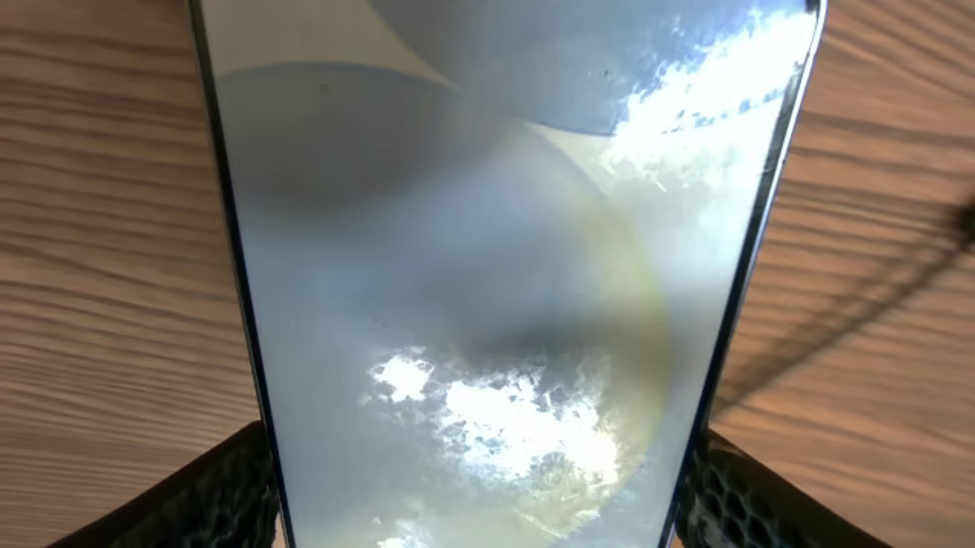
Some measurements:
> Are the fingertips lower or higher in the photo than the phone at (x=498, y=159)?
Lower
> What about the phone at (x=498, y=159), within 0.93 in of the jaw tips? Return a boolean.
False
